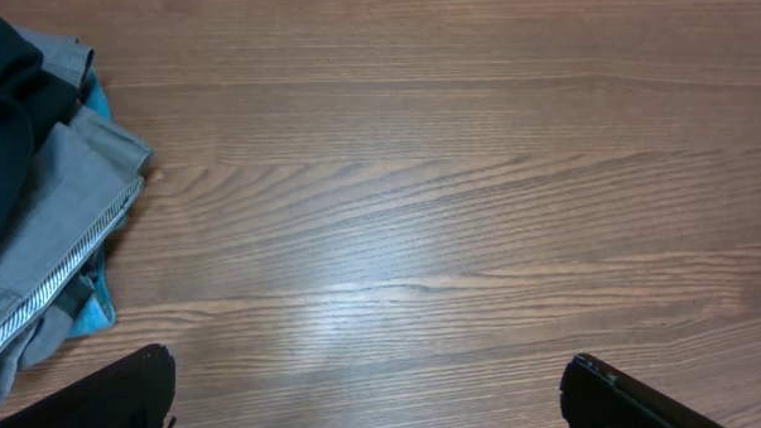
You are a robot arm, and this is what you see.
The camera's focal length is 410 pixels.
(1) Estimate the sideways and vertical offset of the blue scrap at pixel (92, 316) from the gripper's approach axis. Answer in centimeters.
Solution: left: 20.8 cm; down: 12.5 cm
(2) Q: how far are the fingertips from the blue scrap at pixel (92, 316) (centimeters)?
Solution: 29.7 cm
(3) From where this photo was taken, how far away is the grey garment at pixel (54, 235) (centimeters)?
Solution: 27.1 cm
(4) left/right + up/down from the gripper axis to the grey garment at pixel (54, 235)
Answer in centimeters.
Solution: left: 21.1 cm; down: 5.5 cm
